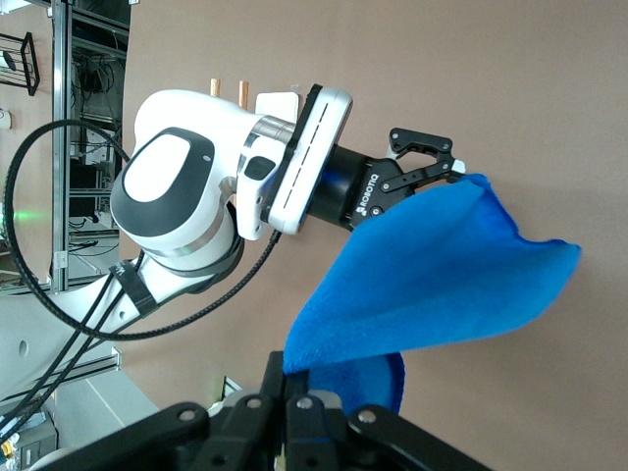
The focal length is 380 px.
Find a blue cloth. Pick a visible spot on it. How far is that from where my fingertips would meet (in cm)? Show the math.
Where the fingertips would meet: pixel (291, 375), depth ≈ 16.4 cm
Blue cloth: pixel (442, 270), depth ≈ 18.5 cm
Ahead = object depth − fingertip depth = 18.5 − 16.4 = 2.1 cm
Right of the fingertips ≈ 7.2 cm
Down from the fingertips ≈ -4.3 cm
Total distance = √(ahead² + right² + down²) = √(2.1² + 7.2² + (-4.3)²) = 8.6 cm
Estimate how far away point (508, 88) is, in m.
0.474
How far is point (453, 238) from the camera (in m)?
0.202
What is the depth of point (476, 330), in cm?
16.2
